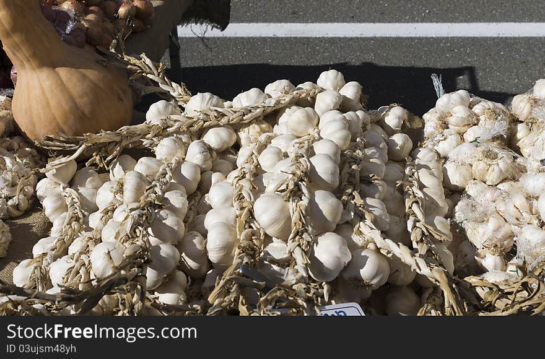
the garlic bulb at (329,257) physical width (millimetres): 56
